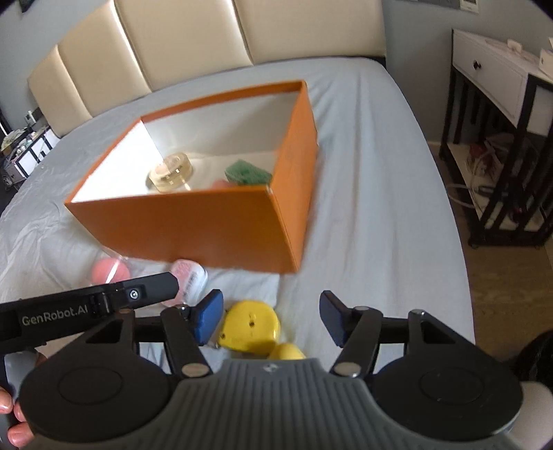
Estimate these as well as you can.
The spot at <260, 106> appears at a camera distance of 33.7 cm.
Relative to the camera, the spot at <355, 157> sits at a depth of 34.9 cm.
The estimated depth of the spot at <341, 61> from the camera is 65.2 cm.
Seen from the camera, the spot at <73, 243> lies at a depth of 39.8 cm.
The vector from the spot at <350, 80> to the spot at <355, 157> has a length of 33.9 cm.
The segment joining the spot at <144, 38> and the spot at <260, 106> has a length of 83.3 cm.
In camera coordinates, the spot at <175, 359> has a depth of 6.0 cm.
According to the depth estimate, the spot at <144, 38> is 70.2 cm from the camera.
